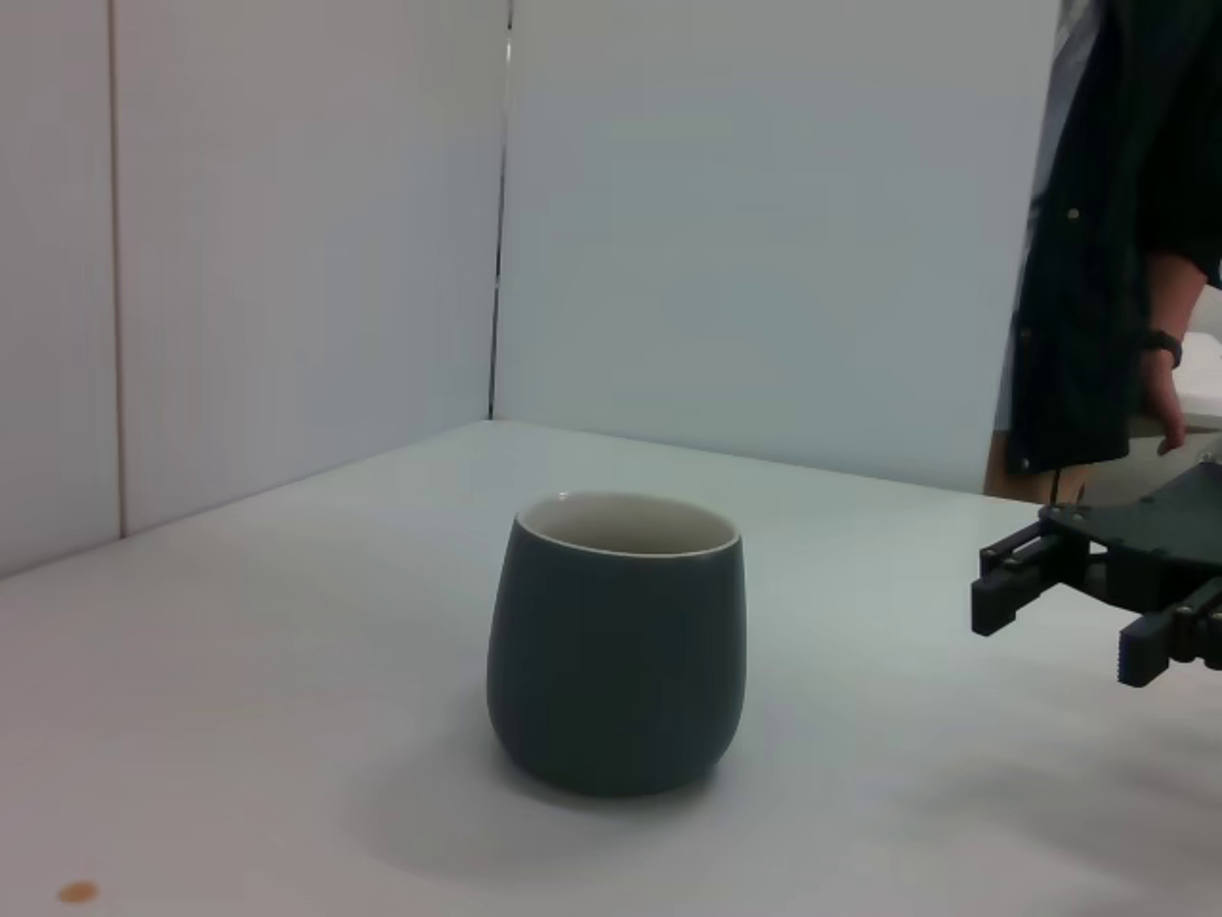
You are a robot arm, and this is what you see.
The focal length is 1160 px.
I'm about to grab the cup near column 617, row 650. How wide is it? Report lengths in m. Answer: 0.092
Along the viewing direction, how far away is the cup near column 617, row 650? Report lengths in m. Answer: 0.385
